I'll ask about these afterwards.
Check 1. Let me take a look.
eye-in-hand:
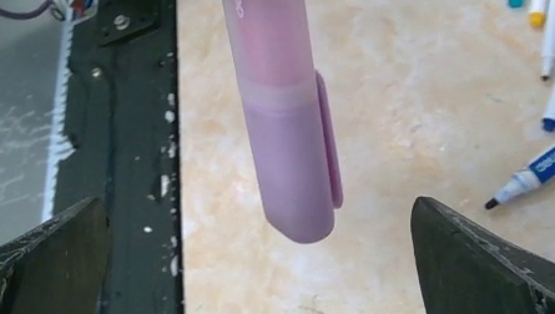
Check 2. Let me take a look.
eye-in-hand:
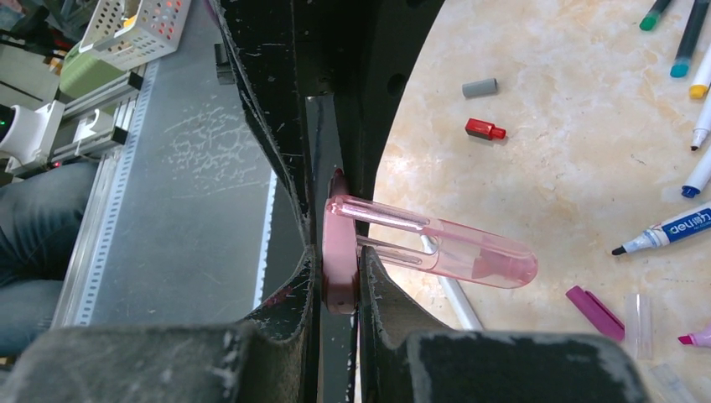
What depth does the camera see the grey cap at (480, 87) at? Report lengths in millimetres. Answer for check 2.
Maybe 339 mm.
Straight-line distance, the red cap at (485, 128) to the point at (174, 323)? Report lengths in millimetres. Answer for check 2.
Looks like 431 mm.
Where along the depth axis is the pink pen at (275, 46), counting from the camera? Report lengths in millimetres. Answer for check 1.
Around 120 mm.
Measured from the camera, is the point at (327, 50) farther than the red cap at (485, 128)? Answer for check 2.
no
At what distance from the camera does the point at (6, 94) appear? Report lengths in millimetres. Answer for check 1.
Somewhere near 537 mm.
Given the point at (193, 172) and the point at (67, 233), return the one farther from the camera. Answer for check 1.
The point at (193, 172) is farther.
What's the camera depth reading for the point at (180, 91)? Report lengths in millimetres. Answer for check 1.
The camera is 450 mm from the point at (180, 91).
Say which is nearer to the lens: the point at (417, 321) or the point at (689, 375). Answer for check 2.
The point at (417, 321) is the nearer one.
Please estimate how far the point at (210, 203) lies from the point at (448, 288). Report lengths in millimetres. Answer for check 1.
Around 287 mm, point to point.
